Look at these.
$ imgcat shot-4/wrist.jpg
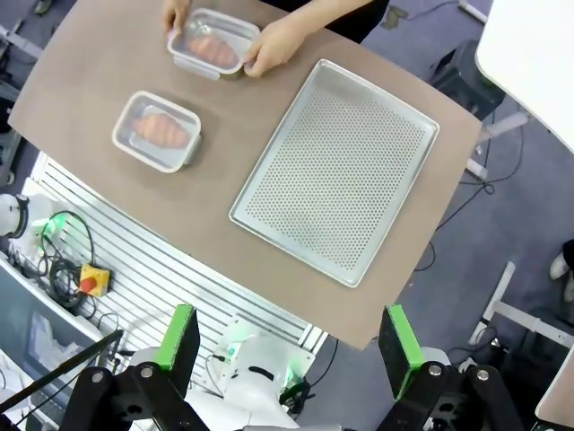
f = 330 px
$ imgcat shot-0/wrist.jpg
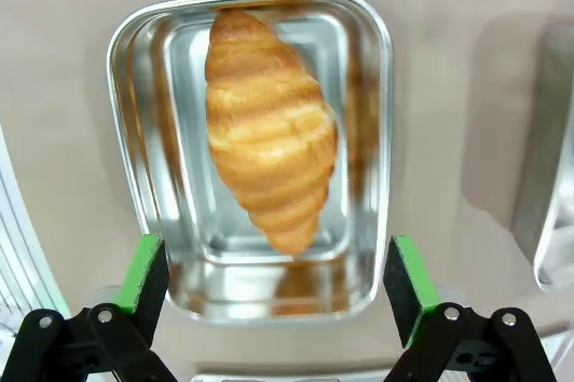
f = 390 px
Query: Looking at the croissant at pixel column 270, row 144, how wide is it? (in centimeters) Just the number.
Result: 6.5
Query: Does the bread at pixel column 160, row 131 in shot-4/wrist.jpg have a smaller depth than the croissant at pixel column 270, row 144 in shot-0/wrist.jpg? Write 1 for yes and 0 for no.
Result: 0
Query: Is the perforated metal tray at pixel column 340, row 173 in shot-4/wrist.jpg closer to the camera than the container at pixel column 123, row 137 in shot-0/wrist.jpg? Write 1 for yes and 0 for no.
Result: 0
